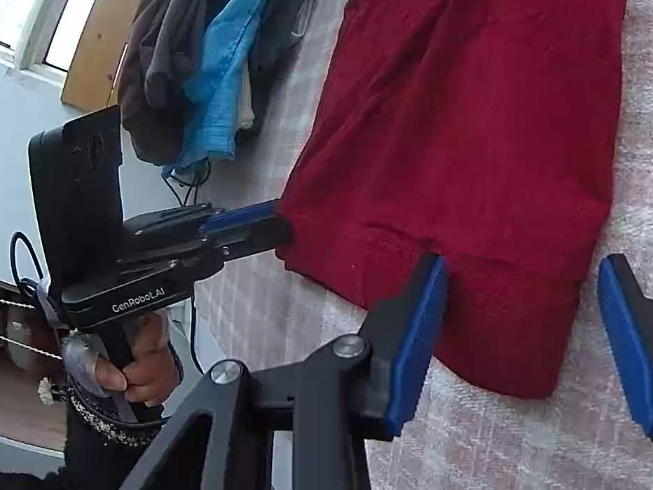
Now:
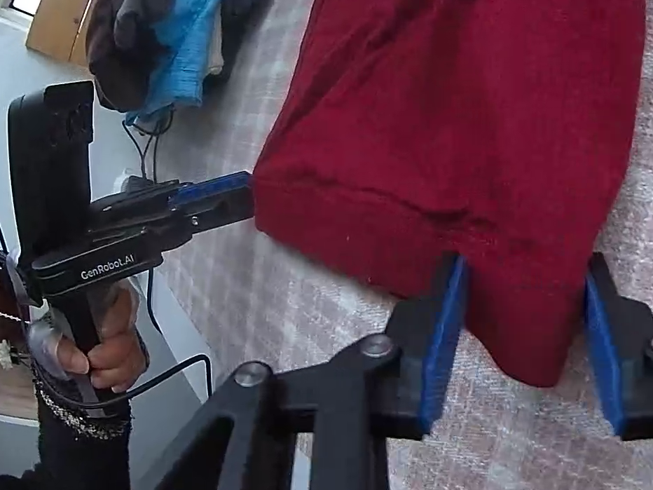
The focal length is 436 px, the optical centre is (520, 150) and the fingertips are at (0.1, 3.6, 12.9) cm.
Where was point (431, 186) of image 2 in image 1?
[431, 221]
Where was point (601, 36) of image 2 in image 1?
[581, 72]
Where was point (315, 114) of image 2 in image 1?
[328, 153]
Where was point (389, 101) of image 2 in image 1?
[393, 142]
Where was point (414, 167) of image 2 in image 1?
[416, 204]
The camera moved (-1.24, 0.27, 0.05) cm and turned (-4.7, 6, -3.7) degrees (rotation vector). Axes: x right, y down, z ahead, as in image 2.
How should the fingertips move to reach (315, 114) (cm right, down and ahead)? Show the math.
Match in image 1: (328, 153)
Lens distortion: too large to triangulate
Estimated depth ≈ 18.6 cm
Right of the camera ≈ -9.5 cm
Down from the camera ≈ -1.7 cm
Offset = (right, down, depth) - fingertips = (-9.5, -1.7, 18.6) - (0.1, 3.6, 12.9) = (-9.6, -5.3, 5.7) cm
Between the fingers? no
